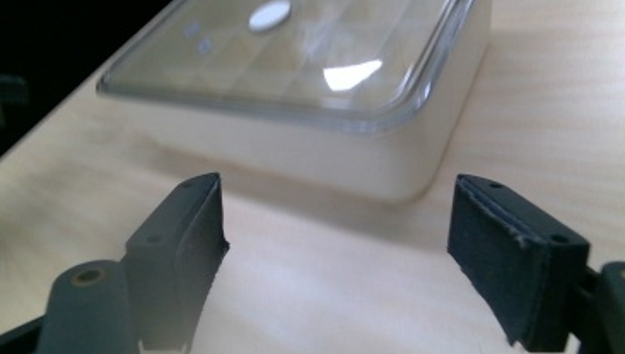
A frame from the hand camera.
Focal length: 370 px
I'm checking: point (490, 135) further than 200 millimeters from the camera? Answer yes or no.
yes
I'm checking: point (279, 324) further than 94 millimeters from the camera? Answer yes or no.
yes
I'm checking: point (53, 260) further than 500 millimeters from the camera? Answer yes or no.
no
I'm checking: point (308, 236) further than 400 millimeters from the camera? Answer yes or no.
no
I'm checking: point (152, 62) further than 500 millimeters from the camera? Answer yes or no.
no
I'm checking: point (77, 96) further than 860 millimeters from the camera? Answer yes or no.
no
